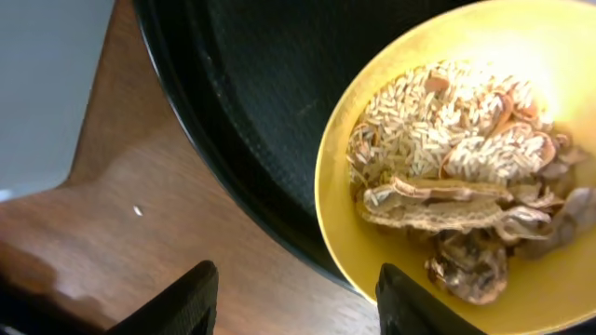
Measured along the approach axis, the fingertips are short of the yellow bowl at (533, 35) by 4.7 cm.
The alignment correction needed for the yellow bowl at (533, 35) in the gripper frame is 8.6 cm to the right and 6.9 cm up.
